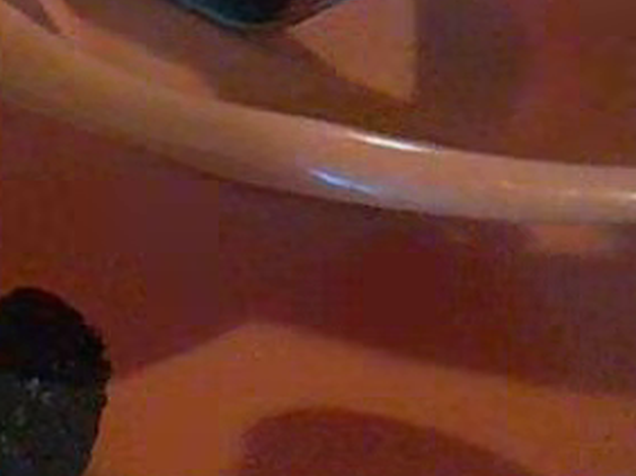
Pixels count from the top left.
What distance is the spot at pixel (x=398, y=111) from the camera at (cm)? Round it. roughly 14 centimeters
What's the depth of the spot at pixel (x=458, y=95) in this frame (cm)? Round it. roughly 14 centimeters
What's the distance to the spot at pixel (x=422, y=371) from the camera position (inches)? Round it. roughly 5 inches
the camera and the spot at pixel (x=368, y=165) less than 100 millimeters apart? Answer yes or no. yes
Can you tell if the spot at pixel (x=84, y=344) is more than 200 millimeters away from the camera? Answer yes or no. no
